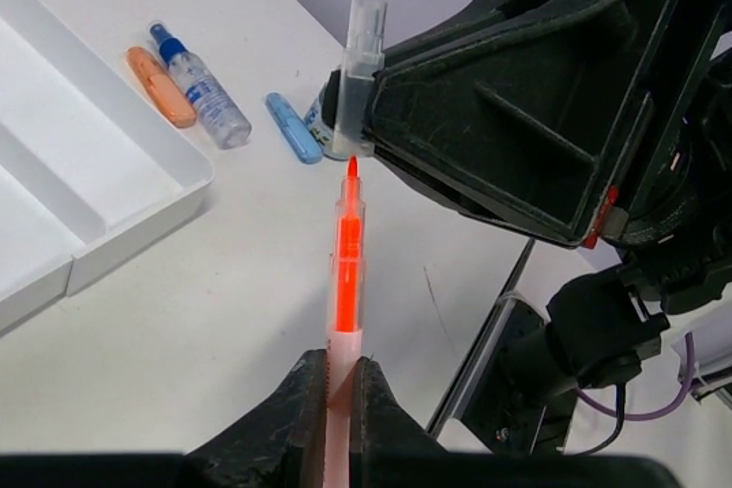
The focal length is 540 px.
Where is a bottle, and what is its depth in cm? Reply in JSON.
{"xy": [221, 117], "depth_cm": 45.8}
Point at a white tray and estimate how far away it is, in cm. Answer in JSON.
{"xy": [55, 176], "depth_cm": 32.5}
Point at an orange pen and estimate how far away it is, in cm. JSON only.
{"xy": [161, 87], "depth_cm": 45.0}
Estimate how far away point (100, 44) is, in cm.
45.0
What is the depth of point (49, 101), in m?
0.390
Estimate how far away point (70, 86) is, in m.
0.406
